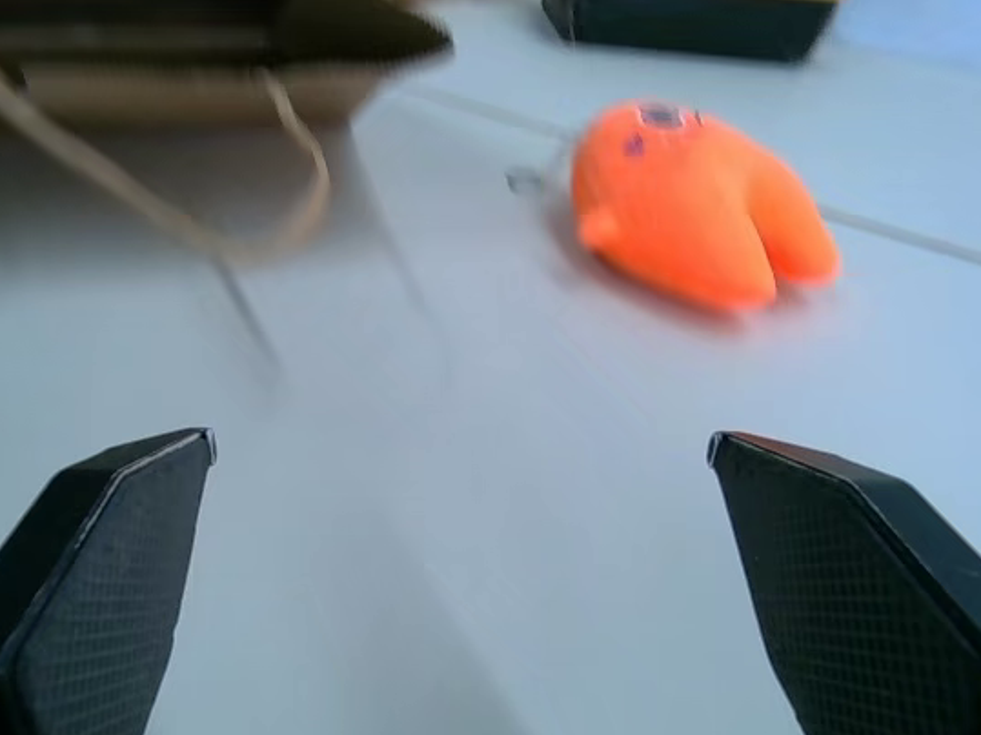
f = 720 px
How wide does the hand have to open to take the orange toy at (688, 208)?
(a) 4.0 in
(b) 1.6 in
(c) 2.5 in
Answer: (c)
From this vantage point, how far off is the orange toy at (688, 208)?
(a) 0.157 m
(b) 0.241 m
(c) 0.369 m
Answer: (b)
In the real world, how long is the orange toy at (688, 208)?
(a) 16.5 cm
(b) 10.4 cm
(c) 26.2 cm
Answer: (b)
